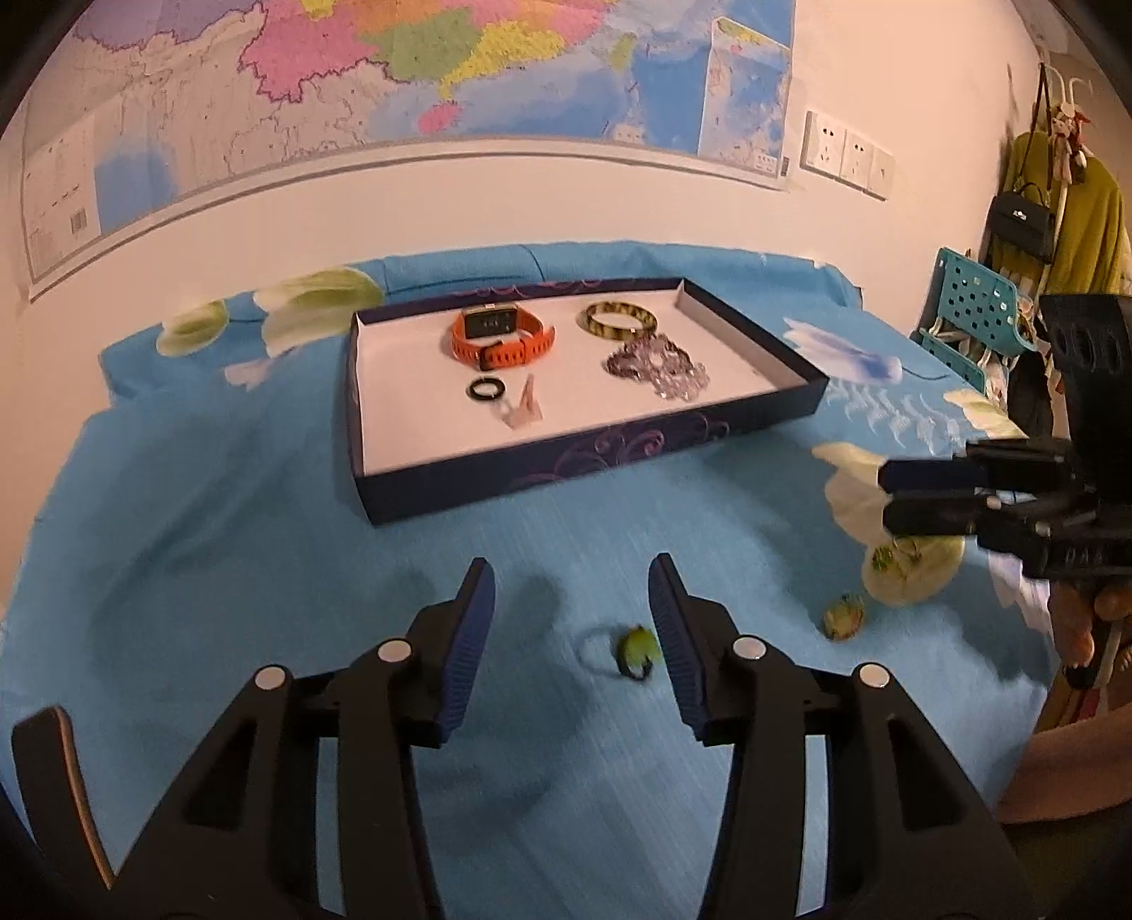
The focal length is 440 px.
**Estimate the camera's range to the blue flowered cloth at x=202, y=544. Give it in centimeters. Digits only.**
15.3

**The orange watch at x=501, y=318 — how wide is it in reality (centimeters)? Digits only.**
7.2

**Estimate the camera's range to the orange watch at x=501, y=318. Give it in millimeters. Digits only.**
310

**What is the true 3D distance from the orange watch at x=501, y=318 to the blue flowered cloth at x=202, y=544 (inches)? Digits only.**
9.8

